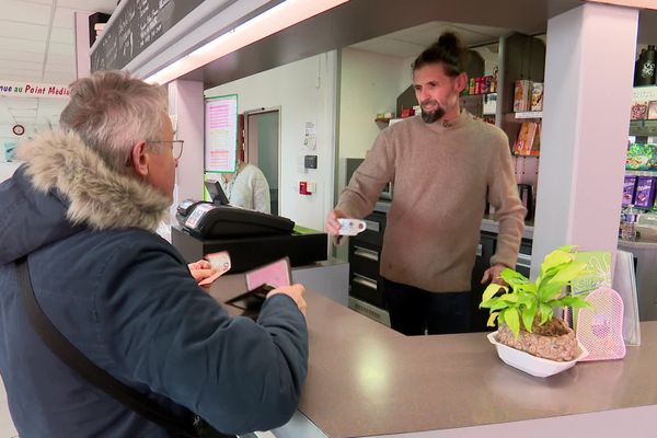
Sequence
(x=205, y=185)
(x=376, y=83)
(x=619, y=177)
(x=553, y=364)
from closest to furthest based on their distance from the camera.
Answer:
(x=553, y=364), (x=619, y=177), (x=205, y=185), (x=376, y=83)

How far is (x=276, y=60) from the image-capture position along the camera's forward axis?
2131 mm

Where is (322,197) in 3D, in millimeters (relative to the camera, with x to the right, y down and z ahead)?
(-58, -206, 4855)

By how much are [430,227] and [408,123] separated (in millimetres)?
405

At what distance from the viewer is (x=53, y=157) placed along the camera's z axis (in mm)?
807

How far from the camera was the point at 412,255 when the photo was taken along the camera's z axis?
72.9 inches

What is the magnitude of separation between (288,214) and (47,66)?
495cm

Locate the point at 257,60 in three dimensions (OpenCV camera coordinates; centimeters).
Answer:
(-29, -66, 210)

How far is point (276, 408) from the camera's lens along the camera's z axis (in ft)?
2.62

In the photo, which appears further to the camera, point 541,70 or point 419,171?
point 541,70

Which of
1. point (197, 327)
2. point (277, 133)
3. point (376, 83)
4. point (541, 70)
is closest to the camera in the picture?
point (197, 327)

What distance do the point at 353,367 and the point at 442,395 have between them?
0.21 meters

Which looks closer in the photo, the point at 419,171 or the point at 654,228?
the point at 419,171

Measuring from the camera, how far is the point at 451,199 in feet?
5.91

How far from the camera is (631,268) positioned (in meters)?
1.25

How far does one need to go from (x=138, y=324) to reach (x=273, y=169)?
18.3 ft

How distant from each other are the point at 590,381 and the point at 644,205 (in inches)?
105

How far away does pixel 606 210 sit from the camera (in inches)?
49.6

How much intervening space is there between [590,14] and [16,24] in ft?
18.7

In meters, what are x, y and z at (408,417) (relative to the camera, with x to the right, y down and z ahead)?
(0.14, 0.34, 0.86)

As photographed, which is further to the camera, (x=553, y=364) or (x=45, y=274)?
(x=553, y=364)

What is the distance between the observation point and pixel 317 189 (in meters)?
4.92

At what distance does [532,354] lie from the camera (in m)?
1.03
